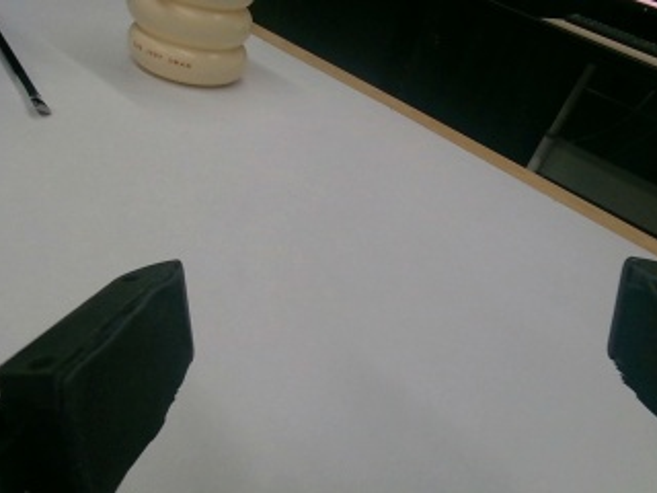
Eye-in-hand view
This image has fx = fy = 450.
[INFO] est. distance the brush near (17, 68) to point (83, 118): 72 millimeters
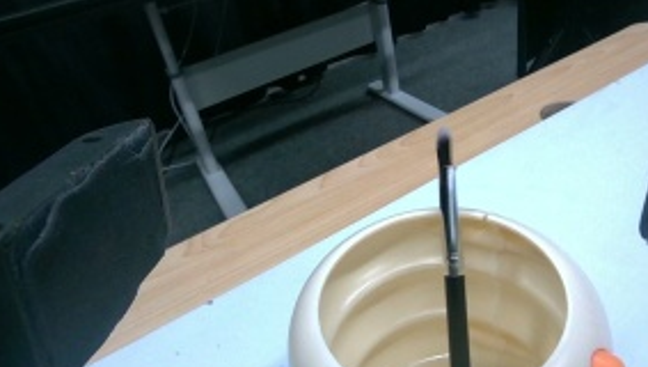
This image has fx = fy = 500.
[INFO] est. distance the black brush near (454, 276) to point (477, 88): 1836 millimeters
